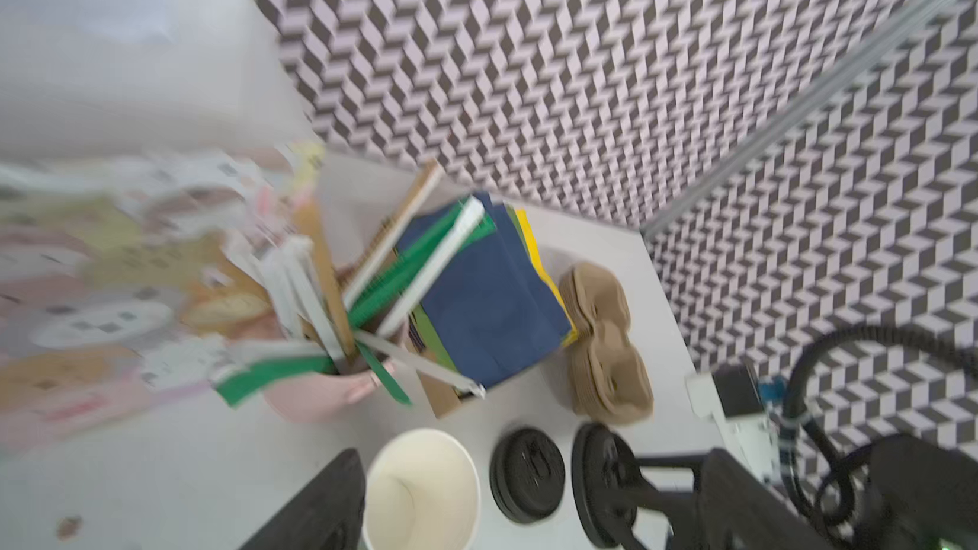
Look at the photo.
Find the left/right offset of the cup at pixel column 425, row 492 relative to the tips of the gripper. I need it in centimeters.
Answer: 7.5 left
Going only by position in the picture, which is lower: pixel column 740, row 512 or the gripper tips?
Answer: pixel column 740, row 512
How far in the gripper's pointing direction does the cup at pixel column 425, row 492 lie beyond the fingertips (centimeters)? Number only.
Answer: 13.6
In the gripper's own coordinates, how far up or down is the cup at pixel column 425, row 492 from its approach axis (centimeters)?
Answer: 22.9 down
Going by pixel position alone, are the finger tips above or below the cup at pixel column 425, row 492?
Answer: above
